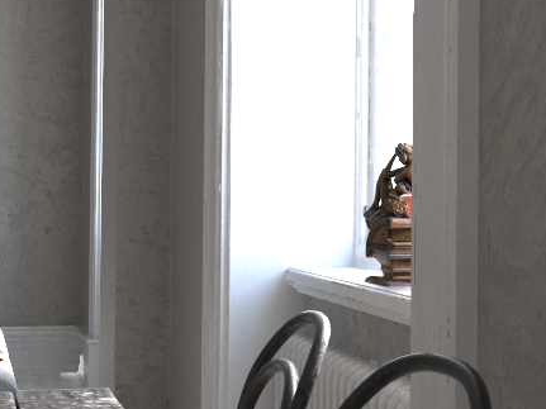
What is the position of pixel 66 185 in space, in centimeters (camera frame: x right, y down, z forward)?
(-127, -12, 691)

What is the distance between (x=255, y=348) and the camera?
10.3ft

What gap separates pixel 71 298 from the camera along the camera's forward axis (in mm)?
6925

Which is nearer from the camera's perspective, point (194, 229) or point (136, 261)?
point (194, 229)

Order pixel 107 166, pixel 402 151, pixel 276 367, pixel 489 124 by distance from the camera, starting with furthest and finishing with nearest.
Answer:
pixel 107 166 > pixel 402 151 > pixel 276 367 > pixel 489 124

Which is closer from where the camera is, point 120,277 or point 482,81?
point 482,81

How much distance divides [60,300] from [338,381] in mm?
4566

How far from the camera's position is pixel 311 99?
3181 mm

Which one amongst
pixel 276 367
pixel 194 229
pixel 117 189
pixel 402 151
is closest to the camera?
pixel 276 367

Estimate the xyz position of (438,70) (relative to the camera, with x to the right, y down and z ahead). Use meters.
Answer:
(0.25, -0.20, 1.69)

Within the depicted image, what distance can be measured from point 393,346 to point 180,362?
144 cm

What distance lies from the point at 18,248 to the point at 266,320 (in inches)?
157

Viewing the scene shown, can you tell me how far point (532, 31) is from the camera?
1.47 meters

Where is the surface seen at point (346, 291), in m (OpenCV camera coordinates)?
(0.17, 0.21, 2.67)

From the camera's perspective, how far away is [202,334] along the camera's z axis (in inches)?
131

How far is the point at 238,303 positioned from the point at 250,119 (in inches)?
20.2

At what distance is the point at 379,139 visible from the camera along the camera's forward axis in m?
3.15

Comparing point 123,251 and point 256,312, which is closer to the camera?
point 256,312

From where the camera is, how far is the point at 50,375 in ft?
22.3

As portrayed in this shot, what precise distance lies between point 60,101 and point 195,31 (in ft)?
11.3

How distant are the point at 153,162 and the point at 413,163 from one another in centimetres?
228

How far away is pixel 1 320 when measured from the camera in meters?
6.82

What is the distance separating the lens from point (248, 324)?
3.14 metres
